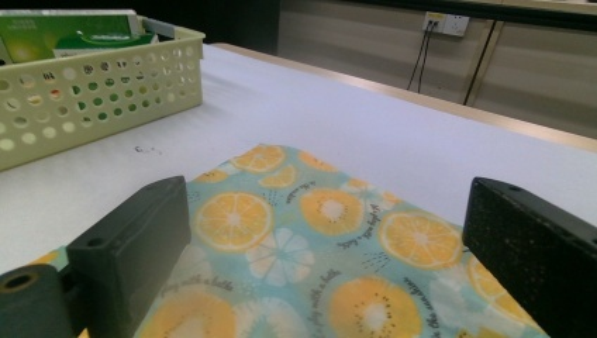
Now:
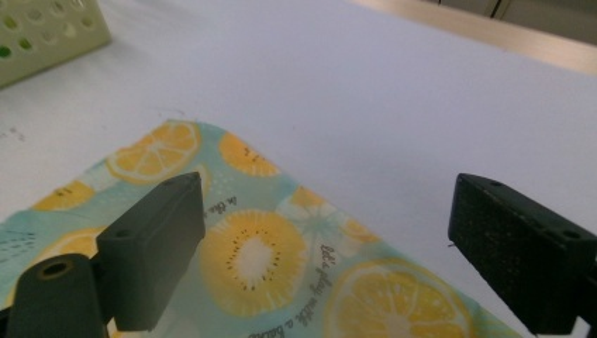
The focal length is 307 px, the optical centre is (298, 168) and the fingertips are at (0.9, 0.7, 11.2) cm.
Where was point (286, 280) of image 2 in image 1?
[353, 219]
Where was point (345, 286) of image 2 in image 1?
[388, 221]
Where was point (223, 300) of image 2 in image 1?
[318, 227]
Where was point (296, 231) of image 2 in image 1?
[354, 197]
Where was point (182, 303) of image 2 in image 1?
[294, 227]
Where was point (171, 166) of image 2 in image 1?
[271, 165]
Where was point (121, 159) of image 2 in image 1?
[239, 160]
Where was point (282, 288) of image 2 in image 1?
[351, 222]
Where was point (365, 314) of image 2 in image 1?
[401, 233]
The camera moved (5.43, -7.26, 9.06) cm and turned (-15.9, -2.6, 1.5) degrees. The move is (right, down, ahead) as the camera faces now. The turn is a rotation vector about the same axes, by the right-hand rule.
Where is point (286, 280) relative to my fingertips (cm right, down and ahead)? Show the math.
In image 1: (353, 219)
Lens distortion: small
With the camera's turn undone = (353, 219) rotated by (15.9, 2.6, -1.5) degrees = (367, 132)
Parallax in y = 132 − 280 = -148 px
Pixels from centre = 132 − 168 = -36 px
Depth = (focal length × move down − pixels from centre × move ahead) ÷ parallax = (307 × (-7.26) − (-36) × 9.06) ÷ (-148) = (-2228.82 − (-326.16)) ÷ (-148) = -1902.66 ÷ (-148) = 12.9 cm
Right of the camera = (x − centre x) × depth ÷ focal length = (286 − 298) × 12.9 ÷ 307 = -0.5 cm
Down from the camera = (y − centre y) × depth ÷ focal length = (280 − 168) × 12.9 ÷ 307 = 4.7 cm
Offset = (right, down, depth) − fingertips = (-0.5, 4.7, 12.9) − (0.9, 0.7, 11.2) = (-1.4, 4.0, 1.7) cm
Would the fingertips close on that exact spot? no
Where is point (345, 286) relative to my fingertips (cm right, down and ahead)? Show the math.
In image 1: (388, 221)
Lens distortion: small
With the camera's turn undone = (388, 221) rotated by (15.9, 2.6, -1.5) degrees = (403, 133)
Parallax in y = 133 − 286 = -153 px
Pixels from centre = 133 − 168 = -35 px
Depth = (focal length × move down − pixels from centre × move ahead) ÷ parallax = (307 × (-7.26) − (-35) × 9.06) ÷ (-153) = (-2228.82 − (-317.1)) ÷ (-153) = -1911.72 ÷ (-153) = 12.5 cm
Right of the camera = (x − centre x) × depth ÷ focal length = (345 − 298) × 12.5 ÷ 307 = 1.9 cm
Down from the camera = (y − centre y) × depth ÷ focal length = (286 − 168) × 12.5 ÷ 307 = 4.8 cm
Offset = (right, down, depth) − fingertips = (1.9, 4.8, 12.5) − (0.9, 0.7, 11.2) = (1.0, 4.1, 1.3) cm
Would the fingertips close on that exact spot? no
